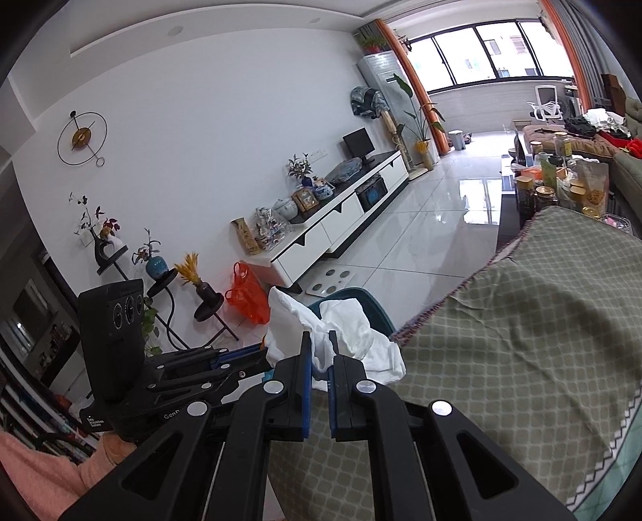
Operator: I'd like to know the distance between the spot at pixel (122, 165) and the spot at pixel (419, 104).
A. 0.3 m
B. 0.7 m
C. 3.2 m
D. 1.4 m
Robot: C.
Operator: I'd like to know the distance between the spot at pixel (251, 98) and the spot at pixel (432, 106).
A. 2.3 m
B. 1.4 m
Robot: A.
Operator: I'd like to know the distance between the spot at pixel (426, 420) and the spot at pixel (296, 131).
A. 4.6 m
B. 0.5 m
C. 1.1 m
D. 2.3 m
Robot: D.
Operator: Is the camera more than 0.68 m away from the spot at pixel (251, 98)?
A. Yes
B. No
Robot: A.
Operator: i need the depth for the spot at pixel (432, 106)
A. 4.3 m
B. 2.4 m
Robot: B.
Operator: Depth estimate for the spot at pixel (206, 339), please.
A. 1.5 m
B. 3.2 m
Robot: A.
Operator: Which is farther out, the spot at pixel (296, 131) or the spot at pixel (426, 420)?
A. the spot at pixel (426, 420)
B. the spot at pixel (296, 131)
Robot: B.
